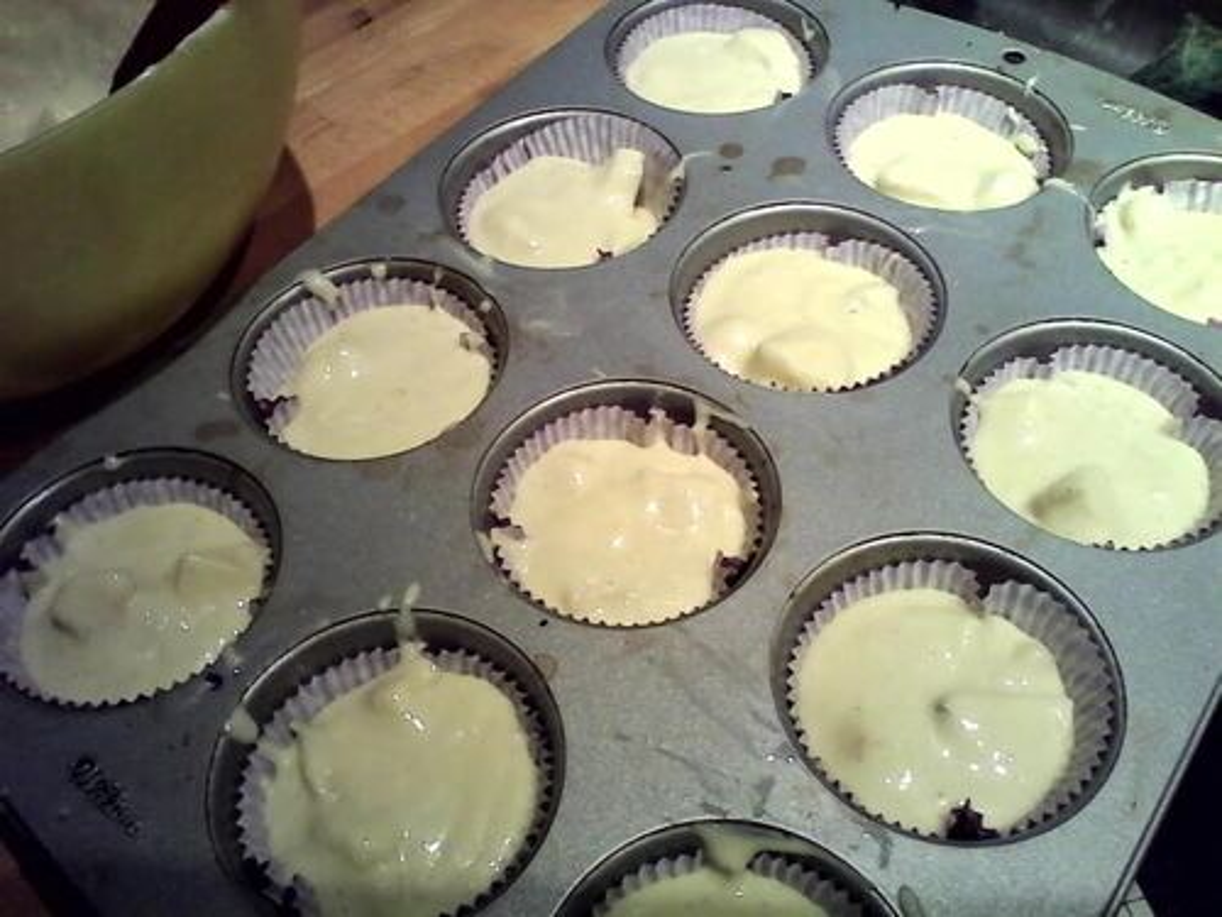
For point <1008, 123> versus the paper cupcake liner at <1027, 619>, closer to the camera is the paper cupcake liner at <1027, 619>.
For point <753, 720> versus point <536, 460>, closer to the camera is point <753, 720>.
Taking depth into account, the paper cupcake liner at <1027, 619> and the pale yellow batter at <934, 710> are 3.2 centimeters apart.
In this image, the depth of the pale yellow batter at <934, 710> is roughly 40.5 centimeters.
